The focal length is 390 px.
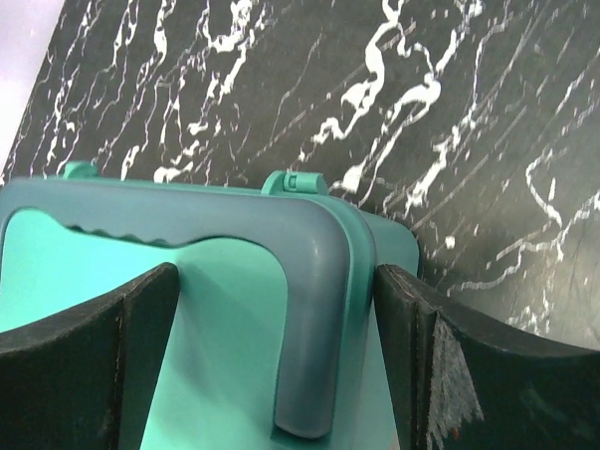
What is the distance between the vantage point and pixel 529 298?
0.758 ft

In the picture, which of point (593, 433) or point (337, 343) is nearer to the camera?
point (593, 433)

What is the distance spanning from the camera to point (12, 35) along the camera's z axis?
44.8cm

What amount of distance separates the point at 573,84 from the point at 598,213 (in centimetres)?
7.6

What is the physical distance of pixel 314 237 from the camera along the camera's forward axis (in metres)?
0.127

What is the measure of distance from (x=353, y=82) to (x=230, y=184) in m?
0.129

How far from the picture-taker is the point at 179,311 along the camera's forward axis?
0.489ft

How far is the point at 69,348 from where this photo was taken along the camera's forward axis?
0.073m

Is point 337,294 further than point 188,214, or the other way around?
point 188,214

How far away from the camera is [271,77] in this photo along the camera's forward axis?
12.55 inches

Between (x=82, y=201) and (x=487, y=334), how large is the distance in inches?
6.86

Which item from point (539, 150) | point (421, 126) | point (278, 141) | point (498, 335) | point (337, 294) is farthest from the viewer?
point (278, 141)

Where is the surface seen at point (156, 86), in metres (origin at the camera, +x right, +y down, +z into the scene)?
(-0.139, -0.134, 0.377)

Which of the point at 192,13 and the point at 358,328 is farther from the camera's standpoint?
the point at 192,13

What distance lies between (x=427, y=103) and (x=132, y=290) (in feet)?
0.744

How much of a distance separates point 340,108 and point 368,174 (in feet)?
0.182

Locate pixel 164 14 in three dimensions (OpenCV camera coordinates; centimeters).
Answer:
(-13.2, -20.5, 37.7)

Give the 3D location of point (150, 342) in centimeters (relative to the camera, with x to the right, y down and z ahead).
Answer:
(-4.4, 3.5, 11.5)

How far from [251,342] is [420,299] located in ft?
0.202

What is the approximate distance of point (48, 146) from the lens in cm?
45.4

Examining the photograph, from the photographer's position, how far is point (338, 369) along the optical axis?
0.127 meters

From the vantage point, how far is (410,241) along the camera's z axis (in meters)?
0.243

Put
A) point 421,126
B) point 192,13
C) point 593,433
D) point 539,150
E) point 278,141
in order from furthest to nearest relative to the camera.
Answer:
point 192,13
point 278,141
point 421,126
point 539,150
point 593,433
